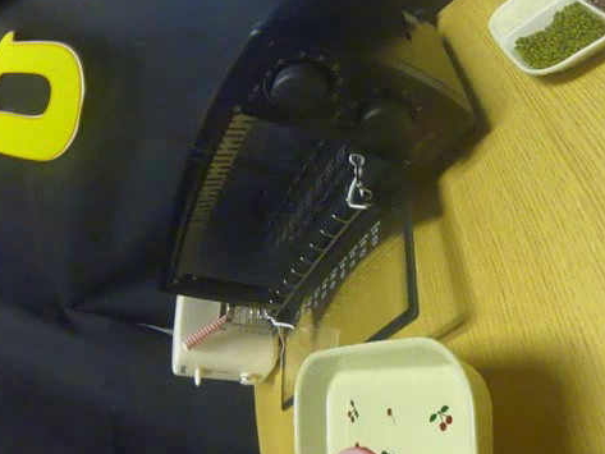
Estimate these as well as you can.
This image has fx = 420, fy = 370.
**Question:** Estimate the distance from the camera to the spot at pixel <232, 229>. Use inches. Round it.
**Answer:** 18 inches.

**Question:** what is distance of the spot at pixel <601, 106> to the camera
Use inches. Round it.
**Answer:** 7 inches.

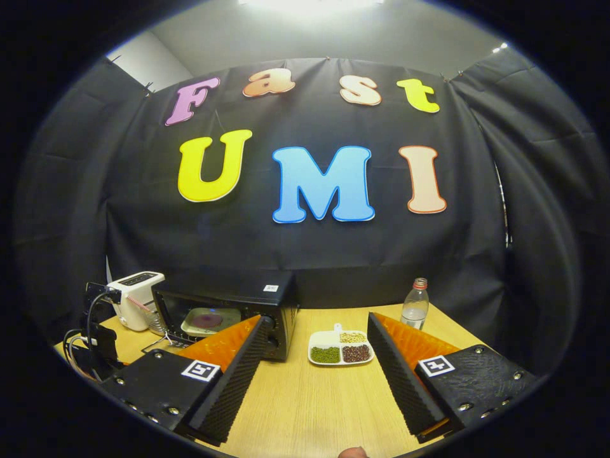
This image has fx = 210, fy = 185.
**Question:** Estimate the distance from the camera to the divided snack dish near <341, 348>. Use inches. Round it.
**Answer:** 16 inches.

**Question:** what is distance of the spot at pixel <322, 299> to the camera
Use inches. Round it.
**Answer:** 26 inches.

